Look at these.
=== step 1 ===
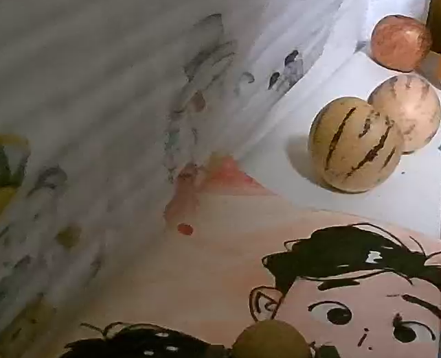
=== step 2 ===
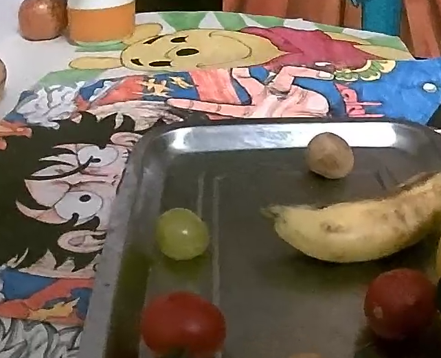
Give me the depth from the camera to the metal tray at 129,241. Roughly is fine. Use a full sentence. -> From the viewpoint of this photo, the metal tray at 129,241 is 24 centimeters away.
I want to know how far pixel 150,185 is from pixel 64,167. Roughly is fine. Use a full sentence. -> The real-world distance between pixel 150,185 and pixel 64,167 is approximately 7 centimeters.
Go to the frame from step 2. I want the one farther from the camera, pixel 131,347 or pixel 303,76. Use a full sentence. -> Looking at pixel 131,347 and pixel 303,76, the one further back is pixel 303,76.
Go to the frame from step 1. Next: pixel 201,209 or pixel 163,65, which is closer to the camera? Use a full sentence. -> When pixel 201,209 and pixel 163,65 are compared by distance to the camera, the closer is pixel 163,65.
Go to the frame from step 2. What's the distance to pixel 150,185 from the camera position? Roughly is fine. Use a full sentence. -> The depth of pixel 150,185 is 30 centimeters.
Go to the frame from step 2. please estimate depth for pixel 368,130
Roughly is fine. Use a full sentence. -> Pixel 368,130 has a depth from the camera of 34 centimeters.
